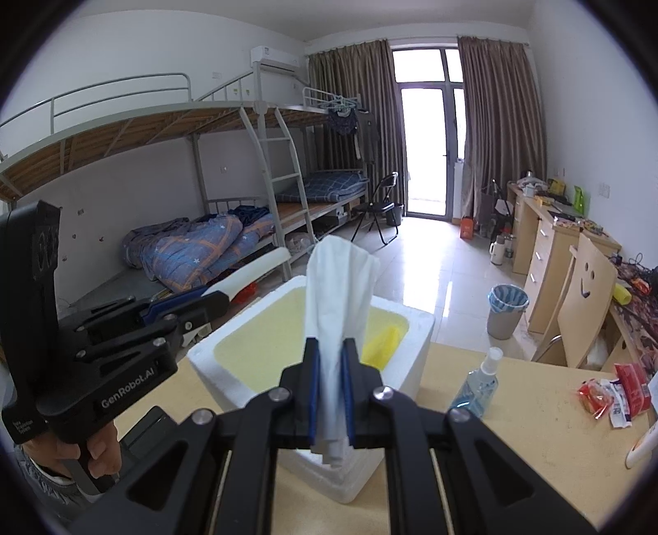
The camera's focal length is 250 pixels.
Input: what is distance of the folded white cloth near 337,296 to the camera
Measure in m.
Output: 0.13 m
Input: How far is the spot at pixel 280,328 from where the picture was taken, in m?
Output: 0.28 m
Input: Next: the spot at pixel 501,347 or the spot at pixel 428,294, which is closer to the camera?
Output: the spot at pixel 501,347
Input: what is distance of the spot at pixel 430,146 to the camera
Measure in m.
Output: 2.93 m
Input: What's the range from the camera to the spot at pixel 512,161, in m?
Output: 2.28 m
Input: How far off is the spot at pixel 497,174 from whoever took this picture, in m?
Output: 2.47 m
